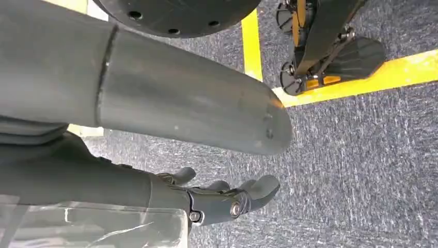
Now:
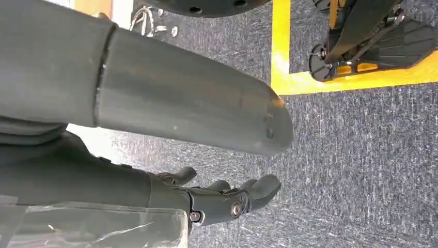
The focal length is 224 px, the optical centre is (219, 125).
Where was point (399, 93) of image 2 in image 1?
[362, 100]
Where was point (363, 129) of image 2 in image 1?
[336, 136]
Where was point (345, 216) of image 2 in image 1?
[331, 222]
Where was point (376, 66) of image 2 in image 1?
[339, 78]
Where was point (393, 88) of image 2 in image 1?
[356, 96]
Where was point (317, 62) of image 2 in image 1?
[288, 77]
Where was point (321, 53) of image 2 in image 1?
[290, 70]
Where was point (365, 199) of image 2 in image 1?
[347, 203]
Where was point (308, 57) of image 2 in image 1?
[279, 74]
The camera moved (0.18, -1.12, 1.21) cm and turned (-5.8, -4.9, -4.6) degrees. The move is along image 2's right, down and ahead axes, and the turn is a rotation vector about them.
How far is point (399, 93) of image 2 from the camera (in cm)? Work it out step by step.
In image 1: (362, 100)
Lens distortion: small
Corrected for the turn = (362, 100) rotated by (5.8, 4.9, 4.6) degrees = (396, 88)
Parallax in y = 88 - 93 = -5 px, too small to triangulate
Depth ≈ 46.5 cm
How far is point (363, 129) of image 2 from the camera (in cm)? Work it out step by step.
In image 1: (336, 136)
Lens distortion: small
Corrected for the turn = (336, 136) rotated by (5.8, 4.9, 4.6) degrees = (361, 124)
Parallax in y = 124 - 129 = -5 px, too small to triangulate
Depth ≈ 50.8 cm
